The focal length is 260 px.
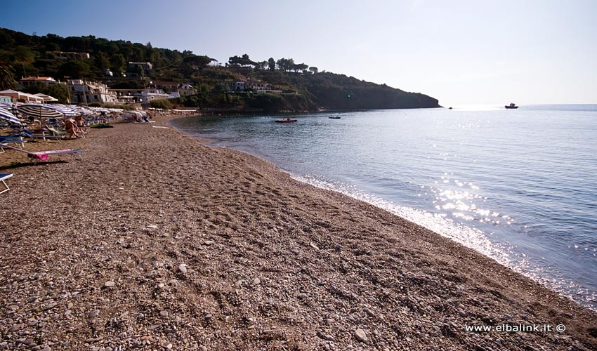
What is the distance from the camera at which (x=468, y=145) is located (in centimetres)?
2891

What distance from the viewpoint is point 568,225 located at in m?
8.95

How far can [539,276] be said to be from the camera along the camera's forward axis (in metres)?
6.26

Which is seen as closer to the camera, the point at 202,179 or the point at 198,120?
the point at 202,179

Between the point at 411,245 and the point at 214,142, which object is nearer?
the point at 411,245

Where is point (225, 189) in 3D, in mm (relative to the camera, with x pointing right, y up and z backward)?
(-2782, -519, -9805)

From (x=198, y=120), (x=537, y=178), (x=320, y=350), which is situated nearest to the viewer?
(x=320, y=350)

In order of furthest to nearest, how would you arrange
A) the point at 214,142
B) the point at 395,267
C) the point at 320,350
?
the point at 214,142 > the point at 395,267 > the point at 320,350

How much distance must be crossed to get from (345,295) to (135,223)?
532 centimetres

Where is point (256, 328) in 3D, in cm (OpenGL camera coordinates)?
(-59, -216, -363)

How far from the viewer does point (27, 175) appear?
9883 mm

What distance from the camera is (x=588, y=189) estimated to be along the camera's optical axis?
42.7ft

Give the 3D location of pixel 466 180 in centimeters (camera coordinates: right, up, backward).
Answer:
(948, -30, -1458)

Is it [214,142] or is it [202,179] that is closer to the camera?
[202,179]

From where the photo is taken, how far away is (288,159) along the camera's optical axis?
20.1 m

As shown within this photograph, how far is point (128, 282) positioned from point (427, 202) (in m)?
10.8

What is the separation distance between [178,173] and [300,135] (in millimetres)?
27773

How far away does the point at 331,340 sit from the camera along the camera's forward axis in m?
3.56

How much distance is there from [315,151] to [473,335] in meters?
20.5

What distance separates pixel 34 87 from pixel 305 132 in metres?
61.6

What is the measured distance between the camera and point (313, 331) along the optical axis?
3672 mm

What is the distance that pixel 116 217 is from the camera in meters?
6.68

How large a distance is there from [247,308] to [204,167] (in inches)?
403
